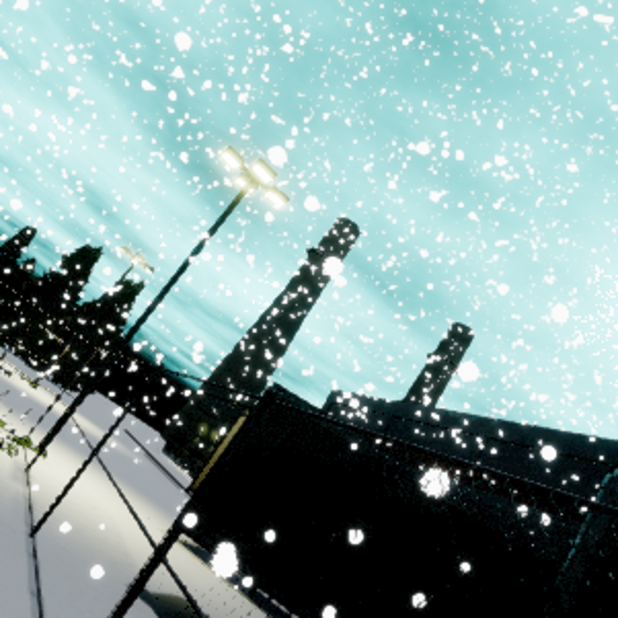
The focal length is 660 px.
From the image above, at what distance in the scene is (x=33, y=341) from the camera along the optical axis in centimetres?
6770

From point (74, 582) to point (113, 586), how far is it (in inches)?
46.9

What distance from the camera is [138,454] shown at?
45.5m

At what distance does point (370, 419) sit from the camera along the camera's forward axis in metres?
41.3

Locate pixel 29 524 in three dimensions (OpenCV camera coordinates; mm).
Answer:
(-4284, 3359, 10592)

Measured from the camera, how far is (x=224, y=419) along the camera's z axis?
64.1 m

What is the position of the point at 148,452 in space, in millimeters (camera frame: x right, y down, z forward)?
(-11944, 10979, 51134)

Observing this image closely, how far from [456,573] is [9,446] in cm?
1002

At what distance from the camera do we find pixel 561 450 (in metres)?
26.1

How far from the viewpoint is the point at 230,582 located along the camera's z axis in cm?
1856

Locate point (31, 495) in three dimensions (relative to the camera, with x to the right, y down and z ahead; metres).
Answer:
(-5.07, 3.47, 12.61)

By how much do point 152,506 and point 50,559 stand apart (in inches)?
582

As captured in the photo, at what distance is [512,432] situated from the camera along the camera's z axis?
29254mm

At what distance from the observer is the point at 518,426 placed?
95.8ft

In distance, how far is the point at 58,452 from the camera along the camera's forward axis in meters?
21.5
